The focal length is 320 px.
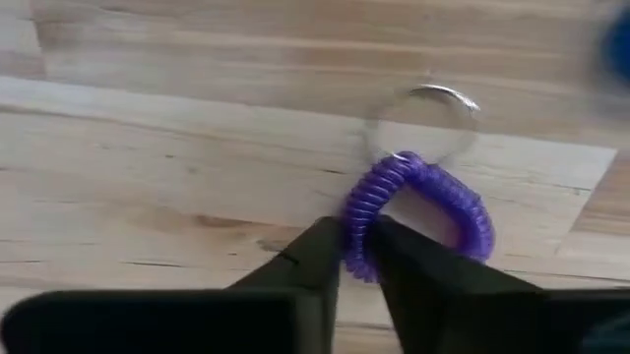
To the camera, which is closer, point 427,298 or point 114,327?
point 114,327

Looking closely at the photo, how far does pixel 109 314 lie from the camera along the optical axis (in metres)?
0.04

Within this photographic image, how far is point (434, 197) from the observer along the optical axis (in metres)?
0.10

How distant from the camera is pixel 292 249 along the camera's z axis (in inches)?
3.14

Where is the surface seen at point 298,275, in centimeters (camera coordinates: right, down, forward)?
(-0.4, 2.0, 6.6)

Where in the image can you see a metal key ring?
[425, 111]

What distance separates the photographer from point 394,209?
0.333 ft

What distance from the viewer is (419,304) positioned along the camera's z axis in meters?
0.07

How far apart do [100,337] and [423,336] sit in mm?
59

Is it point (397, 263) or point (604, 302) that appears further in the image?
point (397, 263)

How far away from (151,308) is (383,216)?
0.08 m

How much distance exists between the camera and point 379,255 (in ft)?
0.32

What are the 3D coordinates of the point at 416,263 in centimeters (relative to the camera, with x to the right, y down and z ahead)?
(2.2, 1.9, 7.2)

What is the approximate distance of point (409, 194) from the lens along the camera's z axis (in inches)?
3.93

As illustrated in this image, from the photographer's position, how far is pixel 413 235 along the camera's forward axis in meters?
0.09

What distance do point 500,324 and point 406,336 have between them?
0.132 feet
